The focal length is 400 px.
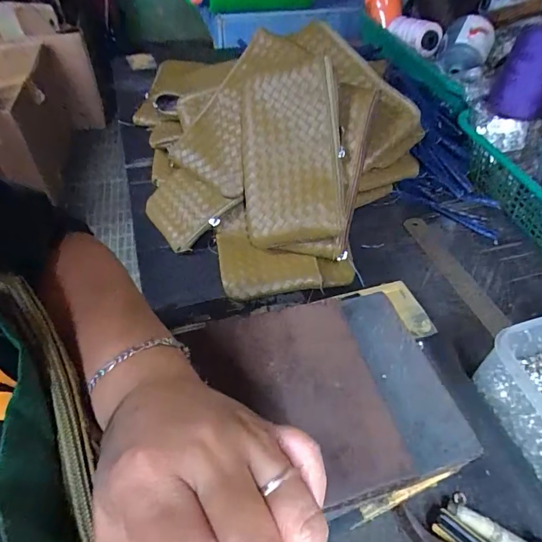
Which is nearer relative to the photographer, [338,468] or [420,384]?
[338,468]

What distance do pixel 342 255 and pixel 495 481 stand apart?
24.7 centimetres

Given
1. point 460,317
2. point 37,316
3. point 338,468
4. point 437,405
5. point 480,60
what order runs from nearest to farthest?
point 37,316 → point 338,468 → point 437,405 → point 460,317 → point 480,60

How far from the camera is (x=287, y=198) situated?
438 mm

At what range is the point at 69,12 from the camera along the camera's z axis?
203.1 centimetres

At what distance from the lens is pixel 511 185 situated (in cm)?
55.1

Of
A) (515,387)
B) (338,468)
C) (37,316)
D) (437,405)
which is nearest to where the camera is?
(37,316)

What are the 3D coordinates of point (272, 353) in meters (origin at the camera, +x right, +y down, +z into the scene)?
(0.001, 0.059, 0.286)

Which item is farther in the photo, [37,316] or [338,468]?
[338,468]

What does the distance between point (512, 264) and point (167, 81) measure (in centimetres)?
66.7

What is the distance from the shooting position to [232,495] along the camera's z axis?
0.121 meters

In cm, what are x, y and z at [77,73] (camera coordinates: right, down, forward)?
(-95.5, -97.7, 198.1)

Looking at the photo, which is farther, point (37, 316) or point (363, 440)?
point (363, 440)

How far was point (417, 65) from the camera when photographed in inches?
27.13

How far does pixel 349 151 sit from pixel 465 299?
0.218 metres

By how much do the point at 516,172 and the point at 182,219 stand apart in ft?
1.470

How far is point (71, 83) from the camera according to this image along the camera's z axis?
6.529ft

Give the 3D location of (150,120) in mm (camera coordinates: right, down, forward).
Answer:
(-199, -248, 661)

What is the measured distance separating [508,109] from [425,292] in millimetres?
326

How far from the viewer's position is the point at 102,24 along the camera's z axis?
226.4cm

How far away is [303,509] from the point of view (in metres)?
0.129

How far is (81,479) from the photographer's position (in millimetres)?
160

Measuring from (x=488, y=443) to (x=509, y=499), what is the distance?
0.043m
